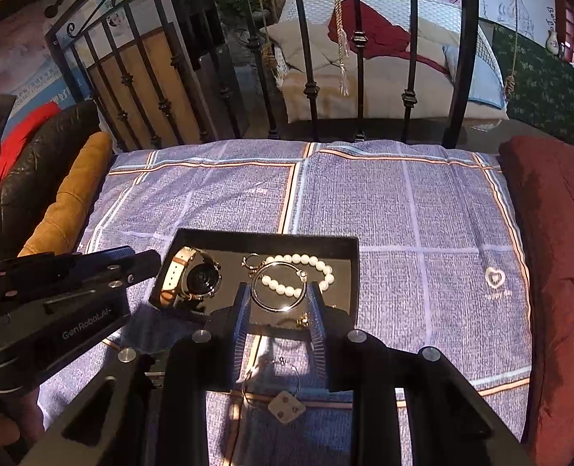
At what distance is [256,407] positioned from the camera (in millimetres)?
185

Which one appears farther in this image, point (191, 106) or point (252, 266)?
point (191, 106)

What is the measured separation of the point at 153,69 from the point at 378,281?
2.481ft

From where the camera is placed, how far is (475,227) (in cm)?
25.2

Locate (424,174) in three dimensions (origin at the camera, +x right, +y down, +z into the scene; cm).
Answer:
(19.9, -8.2, 31.5)

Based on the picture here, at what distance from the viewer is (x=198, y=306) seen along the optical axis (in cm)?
25.4

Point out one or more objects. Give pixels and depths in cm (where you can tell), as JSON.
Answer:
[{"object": "watch", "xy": [192, 279], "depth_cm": 26.7}, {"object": "bedspread", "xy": [420, 214], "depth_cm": 28.4}, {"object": "small pale tag", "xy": [287, 406], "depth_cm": 18.1}, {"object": "silver hoop", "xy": [279, 287]}]

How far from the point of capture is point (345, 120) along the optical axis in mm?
984

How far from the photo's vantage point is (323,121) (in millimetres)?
1016

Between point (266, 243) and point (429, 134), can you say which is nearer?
point (266, 243)

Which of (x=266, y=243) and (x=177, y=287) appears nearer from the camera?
(x=177, y=287)

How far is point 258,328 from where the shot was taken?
207 millimetres

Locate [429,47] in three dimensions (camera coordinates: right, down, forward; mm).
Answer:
(753, -946, 866)

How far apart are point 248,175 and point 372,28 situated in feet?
4.195

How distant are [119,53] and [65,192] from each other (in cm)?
52.1

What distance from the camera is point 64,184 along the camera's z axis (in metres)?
0.323

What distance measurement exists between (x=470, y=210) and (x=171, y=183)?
454 mm

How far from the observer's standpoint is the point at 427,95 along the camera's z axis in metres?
0.801
